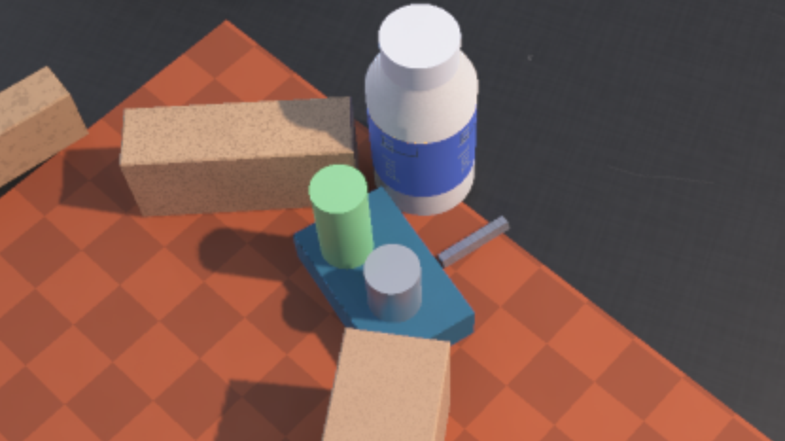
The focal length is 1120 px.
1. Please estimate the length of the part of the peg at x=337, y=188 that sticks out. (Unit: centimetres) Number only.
4.3
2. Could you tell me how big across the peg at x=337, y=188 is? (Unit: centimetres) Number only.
2.1
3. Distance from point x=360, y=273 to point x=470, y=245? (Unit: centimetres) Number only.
5.1
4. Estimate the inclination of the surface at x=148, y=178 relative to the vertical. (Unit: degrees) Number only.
0
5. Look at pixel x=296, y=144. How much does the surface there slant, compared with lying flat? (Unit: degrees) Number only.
2
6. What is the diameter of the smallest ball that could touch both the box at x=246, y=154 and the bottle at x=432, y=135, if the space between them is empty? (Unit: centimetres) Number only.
0.7
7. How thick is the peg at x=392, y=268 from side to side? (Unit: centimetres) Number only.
2.1
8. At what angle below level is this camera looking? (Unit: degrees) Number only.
59
